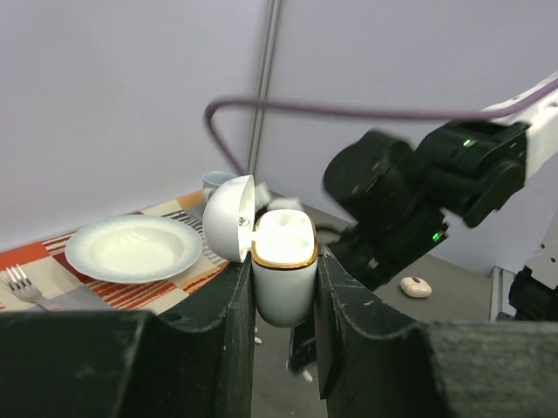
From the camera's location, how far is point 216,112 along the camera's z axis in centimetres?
89.7

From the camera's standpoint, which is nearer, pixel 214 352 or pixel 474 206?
pixel 214 352

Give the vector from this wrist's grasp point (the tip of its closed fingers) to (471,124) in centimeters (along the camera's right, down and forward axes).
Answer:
(16.9, -9.6, 15.6)

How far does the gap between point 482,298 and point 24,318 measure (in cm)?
78.4

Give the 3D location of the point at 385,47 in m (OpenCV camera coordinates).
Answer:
(0.245, -0.388, 0.809)

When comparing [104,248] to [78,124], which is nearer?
[104,248]

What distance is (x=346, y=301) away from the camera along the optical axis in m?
0.09

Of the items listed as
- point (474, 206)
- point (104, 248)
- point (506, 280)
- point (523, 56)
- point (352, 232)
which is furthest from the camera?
point (506, 280)

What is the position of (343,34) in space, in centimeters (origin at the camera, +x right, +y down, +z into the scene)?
(15.0, -44.1, 85.2)

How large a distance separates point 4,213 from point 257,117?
670 millimetres

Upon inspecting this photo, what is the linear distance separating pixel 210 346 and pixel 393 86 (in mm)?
876

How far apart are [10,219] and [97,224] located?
0.14 meters

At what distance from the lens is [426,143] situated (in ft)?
1.02

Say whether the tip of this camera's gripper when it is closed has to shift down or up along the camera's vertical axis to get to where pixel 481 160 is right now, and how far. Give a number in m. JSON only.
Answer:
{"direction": "up", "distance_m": 0.057}

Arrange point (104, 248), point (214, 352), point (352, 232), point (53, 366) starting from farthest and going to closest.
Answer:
1. point (104, 248)
2. point (352, 232)
3. point (214, 352)
4. point (53, 366)

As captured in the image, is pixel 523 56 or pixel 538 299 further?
pixel 523 56

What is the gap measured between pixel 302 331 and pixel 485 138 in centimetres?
23.6

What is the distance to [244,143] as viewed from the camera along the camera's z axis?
3.426 feet

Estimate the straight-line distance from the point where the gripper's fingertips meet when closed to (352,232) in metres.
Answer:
0.18

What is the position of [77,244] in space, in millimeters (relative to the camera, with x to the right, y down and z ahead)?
(-325, 55, 532)

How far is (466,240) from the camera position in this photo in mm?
830

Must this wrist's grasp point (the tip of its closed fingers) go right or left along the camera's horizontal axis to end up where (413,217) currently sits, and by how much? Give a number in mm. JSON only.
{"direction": "right", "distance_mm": 106}

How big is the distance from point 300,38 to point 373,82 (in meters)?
0.24

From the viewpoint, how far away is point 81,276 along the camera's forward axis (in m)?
0.52

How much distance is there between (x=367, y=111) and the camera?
868 millimetres

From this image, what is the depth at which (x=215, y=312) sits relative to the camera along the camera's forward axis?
0.08 meters

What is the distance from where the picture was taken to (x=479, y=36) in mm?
710
